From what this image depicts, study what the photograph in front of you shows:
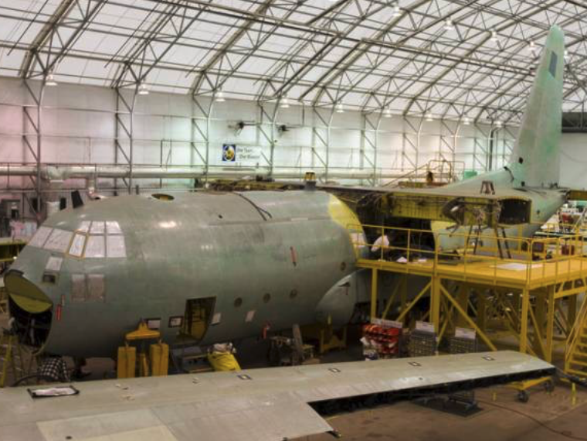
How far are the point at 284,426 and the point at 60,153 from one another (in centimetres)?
3405

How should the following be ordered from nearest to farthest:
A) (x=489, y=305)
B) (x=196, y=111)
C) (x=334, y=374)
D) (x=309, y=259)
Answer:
(x=334, y=374)
(x=309, y=259)
(x=489, y=305)
(x=196, y=111)

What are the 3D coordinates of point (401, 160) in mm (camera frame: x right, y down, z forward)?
(9939, -5522, 65708)

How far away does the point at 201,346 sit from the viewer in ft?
64.0

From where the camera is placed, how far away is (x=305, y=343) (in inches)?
945

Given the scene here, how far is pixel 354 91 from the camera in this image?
188ft

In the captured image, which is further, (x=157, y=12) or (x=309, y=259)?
(x=157, y=12)

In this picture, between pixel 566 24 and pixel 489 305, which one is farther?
pixel 566 24

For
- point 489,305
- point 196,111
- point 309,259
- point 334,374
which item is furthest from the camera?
point 196,111

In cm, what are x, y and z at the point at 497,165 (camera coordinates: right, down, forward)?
(2251, -602, 7887)

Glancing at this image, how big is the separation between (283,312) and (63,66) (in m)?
26.3

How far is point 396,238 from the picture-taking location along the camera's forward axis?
25.7m

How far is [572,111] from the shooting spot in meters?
73.0

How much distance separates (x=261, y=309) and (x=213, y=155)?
30.6 meters

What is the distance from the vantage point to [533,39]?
183 ft

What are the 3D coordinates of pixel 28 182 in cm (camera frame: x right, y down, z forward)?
(-1512, -213, 4041)

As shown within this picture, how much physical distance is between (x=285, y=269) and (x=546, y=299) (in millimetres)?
8868

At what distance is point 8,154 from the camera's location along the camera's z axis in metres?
39.5

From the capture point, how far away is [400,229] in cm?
2192

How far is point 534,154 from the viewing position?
30586mm

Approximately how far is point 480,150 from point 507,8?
88.2ft

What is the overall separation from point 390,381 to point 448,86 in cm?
5236
